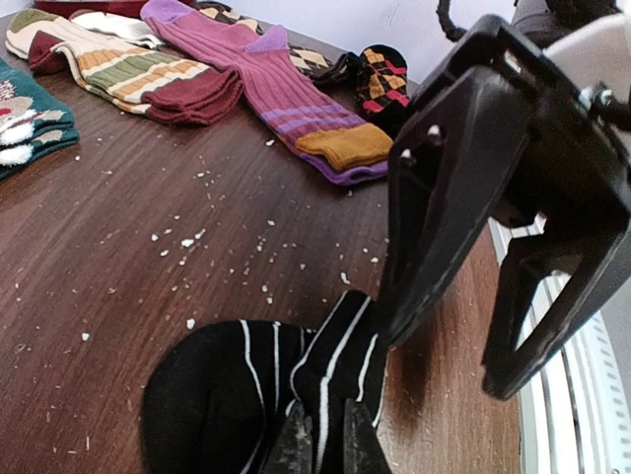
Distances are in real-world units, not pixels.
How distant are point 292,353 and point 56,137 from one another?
173 millimetres

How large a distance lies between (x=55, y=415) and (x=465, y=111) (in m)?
0.155

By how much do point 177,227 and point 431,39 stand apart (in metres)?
0.529

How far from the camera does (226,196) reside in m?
0.168

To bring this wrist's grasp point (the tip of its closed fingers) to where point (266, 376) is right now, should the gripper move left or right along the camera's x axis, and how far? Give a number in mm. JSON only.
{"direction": "left", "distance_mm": 21}

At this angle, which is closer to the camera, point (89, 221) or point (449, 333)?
point (89, 221)

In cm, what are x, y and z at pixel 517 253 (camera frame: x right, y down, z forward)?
(8.7, 0.3, 13.2)

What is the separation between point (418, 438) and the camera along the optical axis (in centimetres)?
11.6

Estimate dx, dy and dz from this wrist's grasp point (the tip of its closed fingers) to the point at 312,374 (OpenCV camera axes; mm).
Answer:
(-5, -13, 3)

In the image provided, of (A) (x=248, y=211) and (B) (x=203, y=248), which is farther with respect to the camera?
(A) (x=248, y=211)

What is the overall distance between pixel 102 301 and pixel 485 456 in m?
0.176

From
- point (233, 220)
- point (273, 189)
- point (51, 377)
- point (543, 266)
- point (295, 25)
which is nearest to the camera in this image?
point (51, 377)

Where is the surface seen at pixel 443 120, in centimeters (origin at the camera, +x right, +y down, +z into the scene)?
(3.5, -3.7, 8.8)

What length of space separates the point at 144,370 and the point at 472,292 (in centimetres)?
17.7

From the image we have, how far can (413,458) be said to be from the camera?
109 millimetres

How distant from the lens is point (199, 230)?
0.482ft

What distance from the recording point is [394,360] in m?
0.137

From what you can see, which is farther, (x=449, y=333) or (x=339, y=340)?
(x=449, y=333)

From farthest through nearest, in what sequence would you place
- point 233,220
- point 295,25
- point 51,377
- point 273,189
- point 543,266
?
point 295,25 > point 273,189 > point 233,220 > point 543,266 > point 51,377

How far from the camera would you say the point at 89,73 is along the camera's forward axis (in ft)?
0.610

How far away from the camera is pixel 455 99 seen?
0.083 meters

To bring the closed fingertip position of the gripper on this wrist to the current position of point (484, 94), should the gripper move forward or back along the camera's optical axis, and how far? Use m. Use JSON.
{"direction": "back", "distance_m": 0.021}

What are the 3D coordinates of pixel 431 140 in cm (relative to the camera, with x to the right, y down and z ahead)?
(3.5, -3.4, 10.1)

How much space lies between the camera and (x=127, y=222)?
0.442ft

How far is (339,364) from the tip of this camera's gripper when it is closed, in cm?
1.7

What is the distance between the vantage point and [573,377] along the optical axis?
16.7cm

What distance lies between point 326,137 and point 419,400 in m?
0.170
